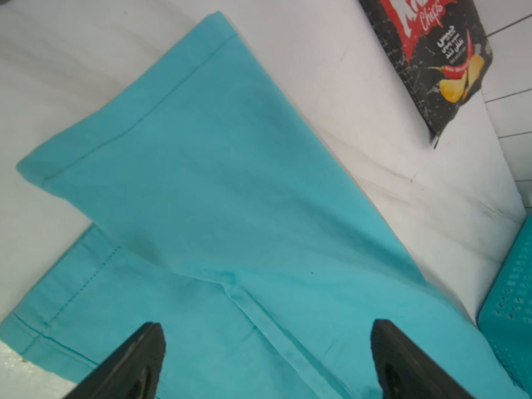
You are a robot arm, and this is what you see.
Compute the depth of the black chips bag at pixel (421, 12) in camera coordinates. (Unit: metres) 0.241
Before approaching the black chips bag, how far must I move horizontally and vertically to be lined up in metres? 0.166 right, 0.130 up
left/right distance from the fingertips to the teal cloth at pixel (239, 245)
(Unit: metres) 0.011 left
